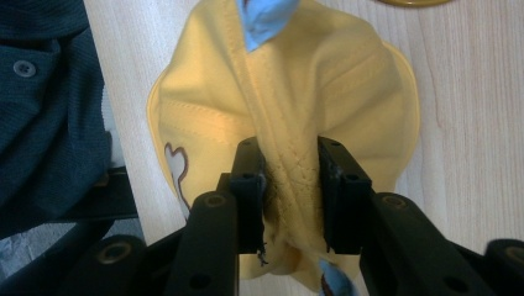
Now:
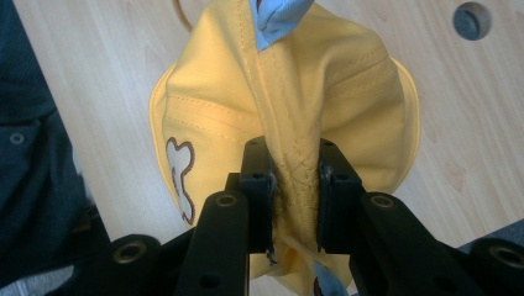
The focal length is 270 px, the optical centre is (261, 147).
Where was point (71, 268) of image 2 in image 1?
[78, 222]
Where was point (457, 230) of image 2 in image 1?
out of view
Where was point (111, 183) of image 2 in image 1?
[157, 163]
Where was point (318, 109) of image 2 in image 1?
moved
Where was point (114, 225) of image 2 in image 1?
[152, 220]
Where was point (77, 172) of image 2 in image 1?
[105, 127]
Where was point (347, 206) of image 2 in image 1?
on the gripper
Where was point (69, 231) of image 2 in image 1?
[84, 194]
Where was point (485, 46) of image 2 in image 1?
out of view
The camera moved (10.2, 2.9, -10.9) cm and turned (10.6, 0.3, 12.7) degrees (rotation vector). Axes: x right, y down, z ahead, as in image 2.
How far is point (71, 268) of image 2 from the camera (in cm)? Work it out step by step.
In image 1: (78, 222)
Lens distortion: small
Corrected for the turn = (78, 222) rotated by (-10.6, -0.3, -12.7) degrees = (88, 323)
Disparity in y = 323 - 268 = 55 px
Pixels from centre = 323 - 147 = 176 px
Depth = (focal length * move down - pixels from centre * move ahead) / disparity = (270 * 2.9 - 176 * (-10.9)) / 55 = (783 - (-1918.4)) / 55 = 2701.4 / 55 = 49.1 cm
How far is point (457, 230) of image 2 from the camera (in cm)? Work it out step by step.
In image 1: out of view, so can't triangulate
Depth: about 32.9 cm
